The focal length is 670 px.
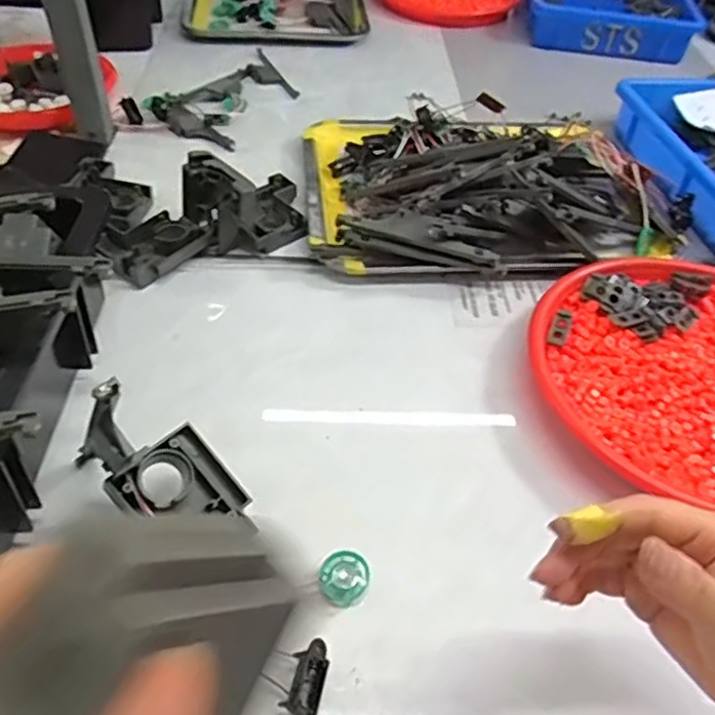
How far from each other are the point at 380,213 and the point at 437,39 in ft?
1.493

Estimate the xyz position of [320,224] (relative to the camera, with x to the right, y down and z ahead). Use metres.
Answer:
(-0.034, -0.122, 0.602)

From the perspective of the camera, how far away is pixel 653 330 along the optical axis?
510 millimetres

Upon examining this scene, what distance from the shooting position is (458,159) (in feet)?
2.017

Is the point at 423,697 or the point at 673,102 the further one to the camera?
the point at 673,102

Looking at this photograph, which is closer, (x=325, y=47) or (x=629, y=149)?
(x=629, y=149)

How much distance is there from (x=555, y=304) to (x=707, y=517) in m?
0.286

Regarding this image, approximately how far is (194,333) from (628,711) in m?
0.384

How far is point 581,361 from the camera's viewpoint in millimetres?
498

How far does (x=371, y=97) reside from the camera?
0.859 metres

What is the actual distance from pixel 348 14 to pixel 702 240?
604mm

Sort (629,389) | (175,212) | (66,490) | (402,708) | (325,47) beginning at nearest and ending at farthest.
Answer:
1. (402,708)
2. (66,490)
3. (629,389)
4. (175,212)
5. (325,47)

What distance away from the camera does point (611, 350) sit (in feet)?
1.655

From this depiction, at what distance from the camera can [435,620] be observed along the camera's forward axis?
0.387 meters

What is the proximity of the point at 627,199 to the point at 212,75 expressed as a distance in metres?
0.548

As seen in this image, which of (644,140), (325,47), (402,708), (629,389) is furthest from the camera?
(325,47)

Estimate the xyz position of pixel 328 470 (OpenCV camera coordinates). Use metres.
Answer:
(-0.019, 0.075, 0.449)

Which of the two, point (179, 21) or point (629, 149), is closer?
point (629, 149)

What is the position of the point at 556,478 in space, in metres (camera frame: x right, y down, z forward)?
(0.130, 0.079, 0.435)

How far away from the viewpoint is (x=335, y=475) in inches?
17.62

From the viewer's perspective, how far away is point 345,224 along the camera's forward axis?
1.836 feet

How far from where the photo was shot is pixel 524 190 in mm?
565

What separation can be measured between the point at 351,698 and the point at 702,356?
36.2cm
